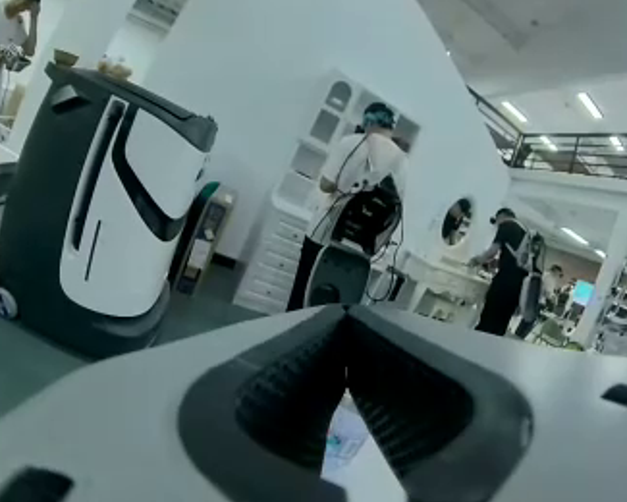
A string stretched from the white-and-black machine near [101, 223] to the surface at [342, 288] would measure 109 cm.
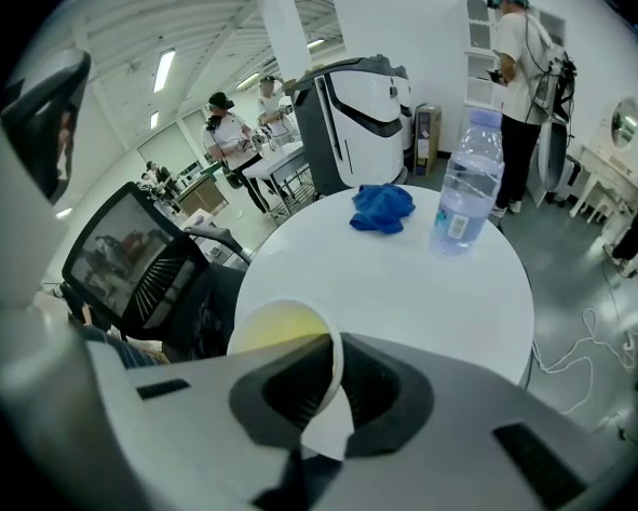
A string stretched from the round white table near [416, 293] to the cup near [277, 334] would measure 17 cm.
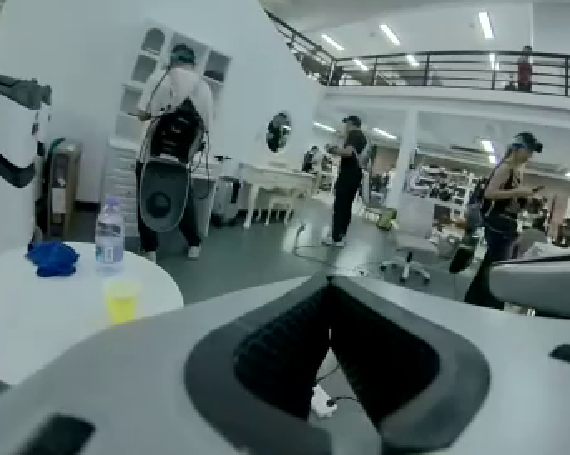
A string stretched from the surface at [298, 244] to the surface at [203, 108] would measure 186 cm.
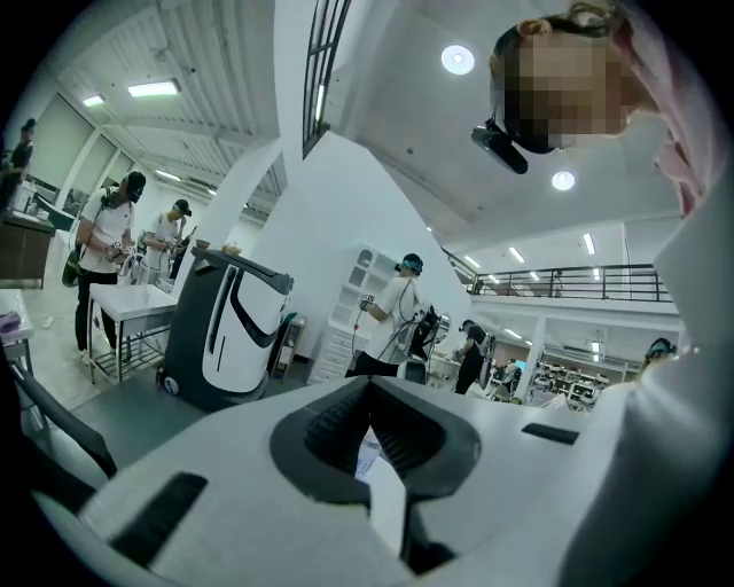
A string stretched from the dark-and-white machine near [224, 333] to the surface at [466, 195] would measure 672 cm.
